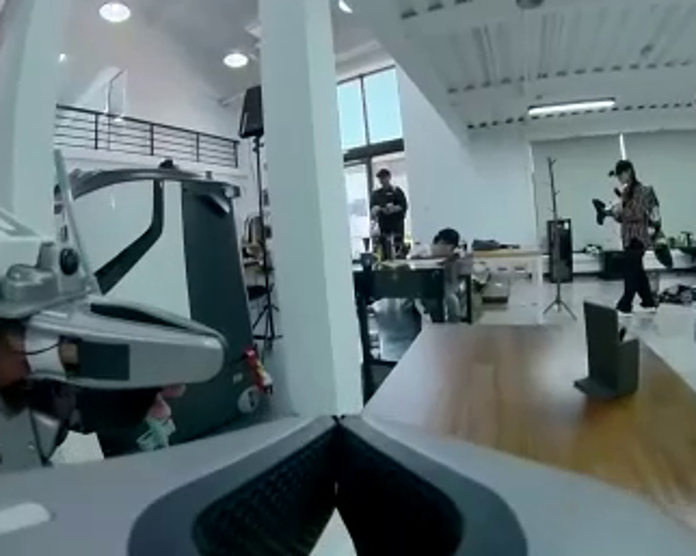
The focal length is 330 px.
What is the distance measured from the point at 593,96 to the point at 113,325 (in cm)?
540.6

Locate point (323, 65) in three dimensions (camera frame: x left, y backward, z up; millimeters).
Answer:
(95, -1142, 838)

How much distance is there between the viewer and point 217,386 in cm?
121.8

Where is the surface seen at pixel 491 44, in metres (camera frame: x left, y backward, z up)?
(-1.494, -2.736, 2.369)

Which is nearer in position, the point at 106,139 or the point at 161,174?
the point at 161,174

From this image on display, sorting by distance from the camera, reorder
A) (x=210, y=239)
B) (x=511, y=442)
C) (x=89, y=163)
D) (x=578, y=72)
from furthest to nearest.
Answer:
(x=89, y=163), (x=578, y=72), (x=210, y=239), (x=511, y=442)

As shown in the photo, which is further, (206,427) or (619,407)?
(206,427)

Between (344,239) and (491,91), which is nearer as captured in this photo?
(344,239)

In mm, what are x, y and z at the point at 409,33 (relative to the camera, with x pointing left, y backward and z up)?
(-550, -2387, 2111)

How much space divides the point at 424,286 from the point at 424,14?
238.9cm

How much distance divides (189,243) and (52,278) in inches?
43.26

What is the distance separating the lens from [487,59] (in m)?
3.05

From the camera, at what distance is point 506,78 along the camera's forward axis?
3.51 m

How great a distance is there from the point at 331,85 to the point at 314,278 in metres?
0.78

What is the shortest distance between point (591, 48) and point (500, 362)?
3.91 metres

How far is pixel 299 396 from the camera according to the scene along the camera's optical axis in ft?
4.24

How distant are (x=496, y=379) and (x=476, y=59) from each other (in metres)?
3.80

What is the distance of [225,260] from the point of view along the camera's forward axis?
1.29 metres

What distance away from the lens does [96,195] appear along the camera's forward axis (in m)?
0.91

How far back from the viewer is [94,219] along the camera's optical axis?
0.91 m

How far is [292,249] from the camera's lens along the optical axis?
47.40 inches

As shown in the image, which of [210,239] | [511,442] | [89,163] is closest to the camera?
[511,442]

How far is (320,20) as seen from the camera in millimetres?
1131
